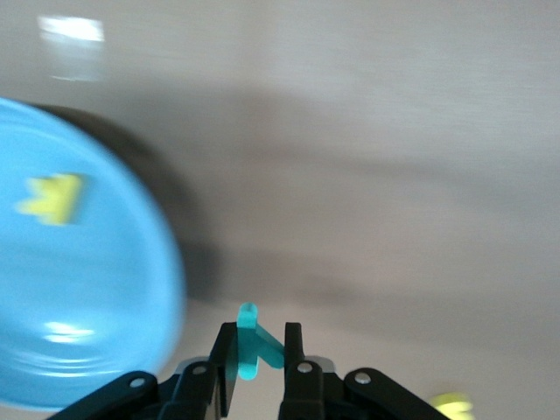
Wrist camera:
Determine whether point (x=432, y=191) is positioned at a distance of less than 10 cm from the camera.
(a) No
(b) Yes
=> a
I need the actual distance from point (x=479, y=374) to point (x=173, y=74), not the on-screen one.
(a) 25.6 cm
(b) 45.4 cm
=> a
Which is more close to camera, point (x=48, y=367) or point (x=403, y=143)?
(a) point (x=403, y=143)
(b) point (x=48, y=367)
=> a
